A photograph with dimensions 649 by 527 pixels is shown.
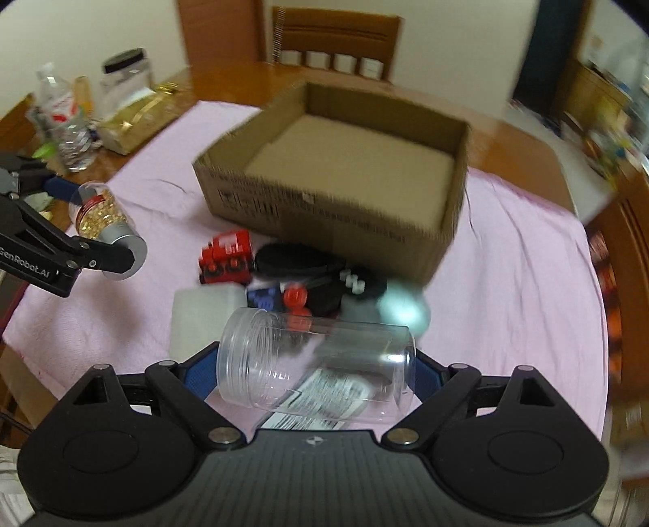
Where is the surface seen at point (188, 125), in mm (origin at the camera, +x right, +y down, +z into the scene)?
(-218, -264, 442)

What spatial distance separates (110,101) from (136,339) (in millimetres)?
394

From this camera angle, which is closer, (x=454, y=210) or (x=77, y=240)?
(x=77, y=240)

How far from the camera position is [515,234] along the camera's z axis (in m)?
0.316

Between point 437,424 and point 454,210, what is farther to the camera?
point 454,210

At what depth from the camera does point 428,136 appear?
1.227 feet

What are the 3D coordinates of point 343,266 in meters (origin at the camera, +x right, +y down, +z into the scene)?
(0.028, -0.011, 0.282)

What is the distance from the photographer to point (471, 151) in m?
0.413

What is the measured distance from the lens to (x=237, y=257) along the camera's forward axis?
26.9 centimetres

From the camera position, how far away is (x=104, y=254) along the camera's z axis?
14.5 centimetres

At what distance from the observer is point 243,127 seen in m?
0.310

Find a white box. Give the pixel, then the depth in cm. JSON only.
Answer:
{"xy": [203, 320], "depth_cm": 21.9}

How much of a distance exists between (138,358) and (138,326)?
0.033 metres

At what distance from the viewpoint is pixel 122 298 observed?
27.1 cm

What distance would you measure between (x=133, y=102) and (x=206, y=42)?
148.7 centimetres

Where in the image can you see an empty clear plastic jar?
[316, 361]

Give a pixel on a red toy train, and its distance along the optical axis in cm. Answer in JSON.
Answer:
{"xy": [227, 260], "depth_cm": 26.8}

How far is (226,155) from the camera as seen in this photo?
0.999 feet

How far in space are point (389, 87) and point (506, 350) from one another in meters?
0.550

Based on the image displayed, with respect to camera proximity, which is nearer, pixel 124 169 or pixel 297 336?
pixel 297 336
